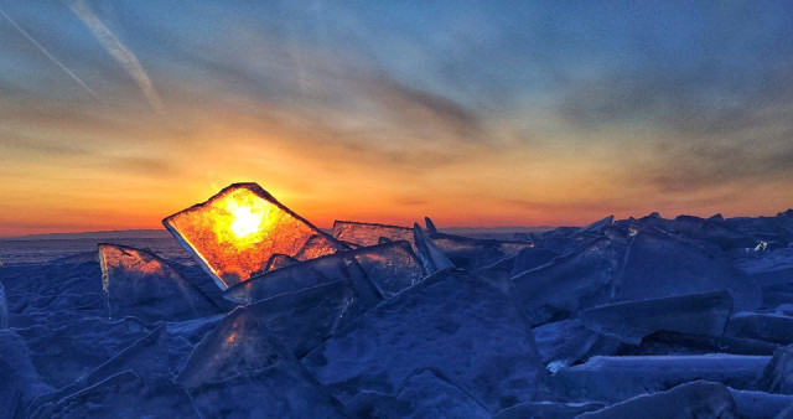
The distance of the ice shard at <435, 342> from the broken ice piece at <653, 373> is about 1.6 ft.
